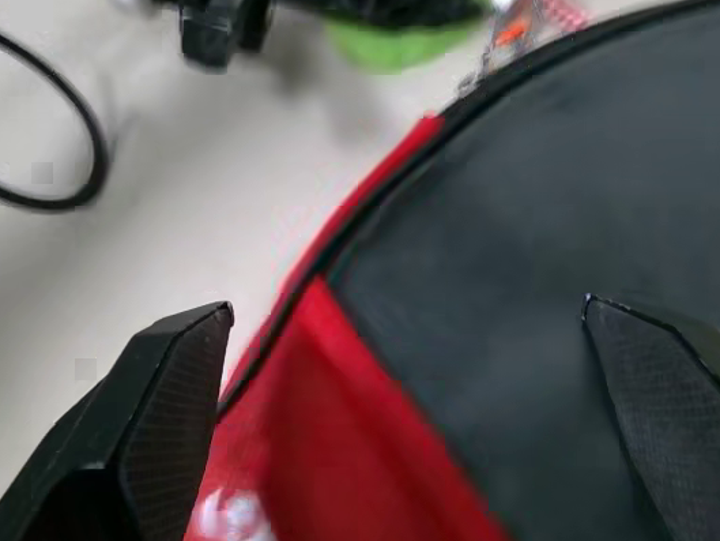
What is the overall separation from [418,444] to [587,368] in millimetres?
36

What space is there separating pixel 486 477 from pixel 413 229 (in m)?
0.060

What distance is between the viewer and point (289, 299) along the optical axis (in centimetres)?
13.2

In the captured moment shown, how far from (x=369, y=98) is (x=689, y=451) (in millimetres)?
147

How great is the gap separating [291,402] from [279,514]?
0.074 feet

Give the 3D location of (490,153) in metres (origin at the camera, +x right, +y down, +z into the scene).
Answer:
(0.033, -0.030, 0.136)

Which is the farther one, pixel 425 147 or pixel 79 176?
pixel 79 176

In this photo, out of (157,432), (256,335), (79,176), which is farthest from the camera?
(79,176)

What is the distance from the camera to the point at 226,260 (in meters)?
0.168

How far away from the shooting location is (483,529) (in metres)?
0.096

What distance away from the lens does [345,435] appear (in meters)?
0.111

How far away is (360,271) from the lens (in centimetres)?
13.2

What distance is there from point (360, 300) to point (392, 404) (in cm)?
2.7

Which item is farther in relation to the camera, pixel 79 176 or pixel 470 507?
pixel 79 176

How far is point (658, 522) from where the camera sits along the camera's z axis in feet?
0.297

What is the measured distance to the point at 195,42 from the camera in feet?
0.447

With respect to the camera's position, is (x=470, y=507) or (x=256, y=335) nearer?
(x=470, y=507)

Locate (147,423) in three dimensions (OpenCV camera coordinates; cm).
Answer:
(-2.6, 1.9, 6.5)

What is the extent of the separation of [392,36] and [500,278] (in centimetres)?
10.0

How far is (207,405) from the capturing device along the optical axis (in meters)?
0.088

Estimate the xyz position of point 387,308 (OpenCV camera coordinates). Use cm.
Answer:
(0.6, 0.9, 12.4)

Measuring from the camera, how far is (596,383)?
0.338 ft

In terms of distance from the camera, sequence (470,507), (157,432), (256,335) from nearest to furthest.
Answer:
1. (157,432)
2. (470,507)
3. (256,335)
